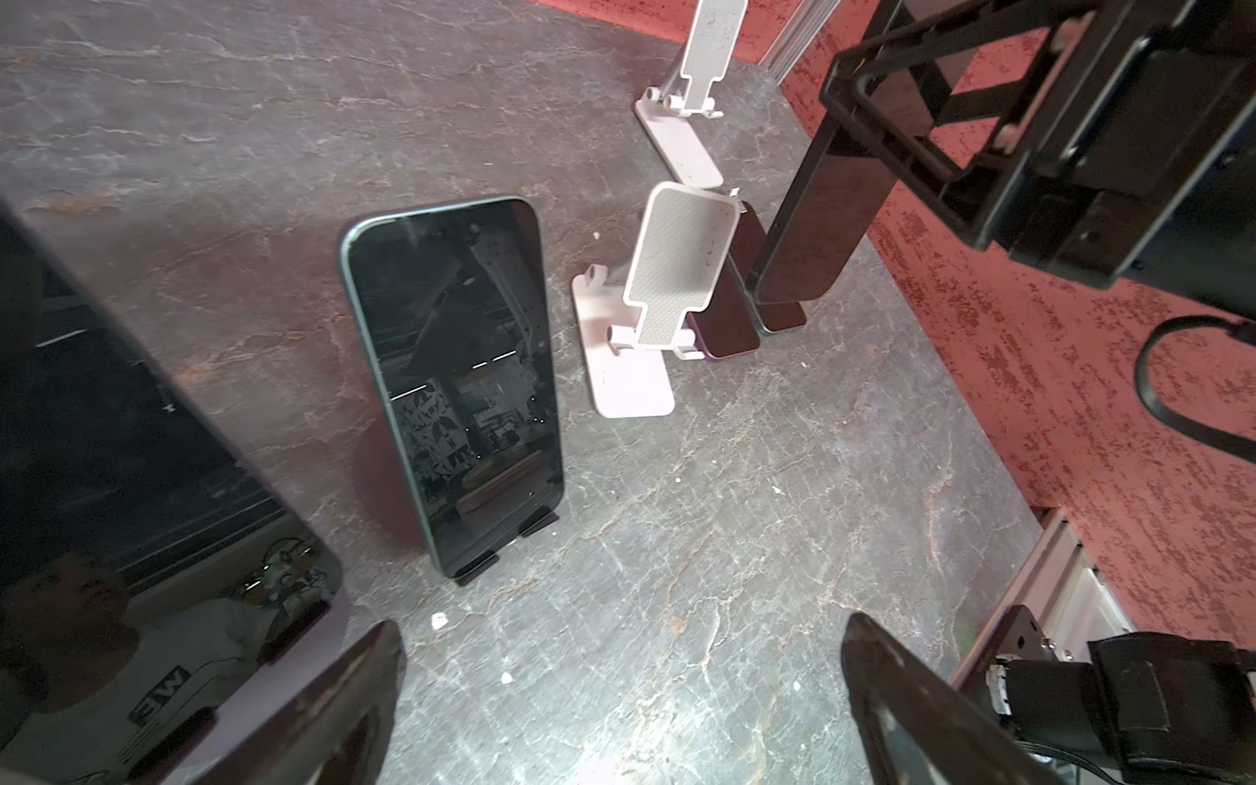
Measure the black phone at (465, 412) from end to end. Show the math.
True size ≈ 14.8 cm
Opposite edges: (433, 206), (490, 563)
Apparent size = √((490 − 433)² + (563 − 206)²) = 362 px
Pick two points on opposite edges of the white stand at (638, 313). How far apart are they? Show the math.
True size ≈ 14.5 cm
Opposite edges: (613, 417), (672, 182)
Apparent size = √((672 − 613)² + (417 − 182)²) = 242 px
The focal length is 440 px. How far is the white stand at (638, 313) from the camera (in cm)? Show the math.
Depth = focal length × true size ÷ apparent size = 440 × 14.5 ÷ 242 = 26.4 cm
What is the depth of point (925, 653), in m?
0.361
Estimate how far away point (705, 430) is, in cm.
34.5
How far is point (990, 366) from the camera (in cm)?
59.5
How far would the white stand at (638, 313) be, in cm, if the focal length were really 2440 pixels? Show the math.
Depth = focal length × true size ÷ apparent size = 2440 × 14.5 ÷ 242 = 146.2 cm
